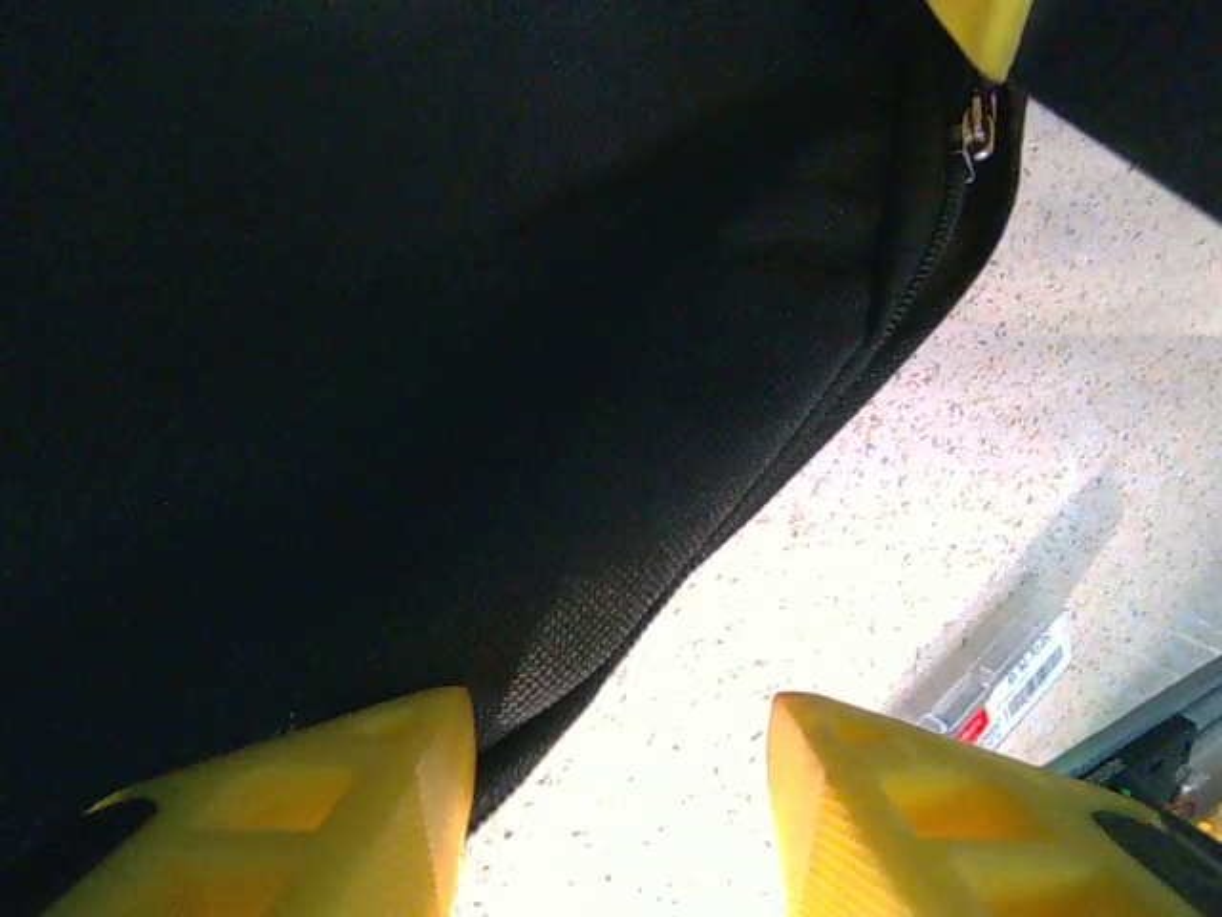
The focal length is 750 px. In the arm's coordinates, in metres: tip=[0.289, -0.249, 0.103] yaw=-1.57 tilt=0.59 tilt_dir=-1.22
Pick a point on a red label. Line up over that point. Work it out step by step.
Red label: pixel (978, 725)
Going straight down, the gripper lands at: (409, 516)
Error right in the image ≈ 0.208 m
Error up in the image ≈ -0.122 m
Image right, in the arm's axes = (cos(yaw), sin(yaw)) = (cos(-1.57), sin(-1.57)) = (0.001, -1.000)
Image up, in the arm's axes = (-sin(yaw), cos(yaw)) = (1.000, 0.001)
Move = error right * image right + error up * image up = 0.208 * (0.001, -1.000) + (-0.122) * (1.000, 0.001) = (-0.122, -0.208) m
New position = tip + move = (0.289, -0.249) + (-0.122, -0.208) = (0.167, -0.457) m
Distance to move = sqrt((-0.122)^2 + (-0.208)^2) = 0.241 m
Already lined up (within 0.02 m)? 0.241 >= 0.02, so no
